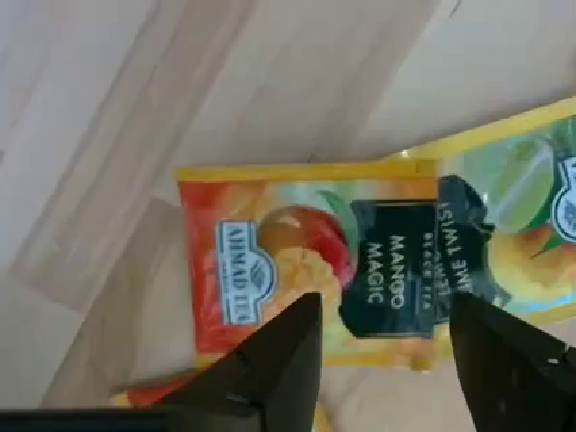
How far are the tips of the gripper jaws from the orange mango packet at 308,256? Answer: 0.035 metres
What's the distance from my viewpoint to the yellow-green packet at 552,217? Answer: 0.129 metres
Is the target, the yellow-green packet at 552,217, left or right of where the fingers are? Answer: right
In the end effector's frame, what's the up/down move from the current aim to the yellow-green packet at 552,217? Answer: up by 0.017 metres
